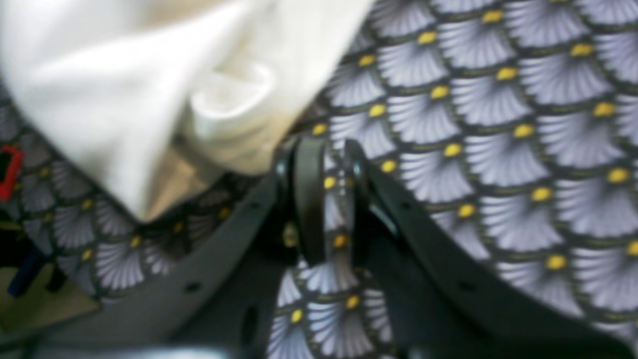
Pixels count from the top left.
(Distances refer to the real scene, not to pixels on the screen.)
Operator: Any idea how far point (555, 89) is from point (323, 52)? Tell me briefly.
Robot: Looks like 10.2 cm.
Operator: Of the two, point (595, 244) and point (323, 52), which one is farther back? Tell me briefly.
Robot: That's point (323, 52).
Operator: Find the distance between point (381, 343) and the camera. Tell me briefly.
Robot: Roughly 12.6 cm from the viewpoint.
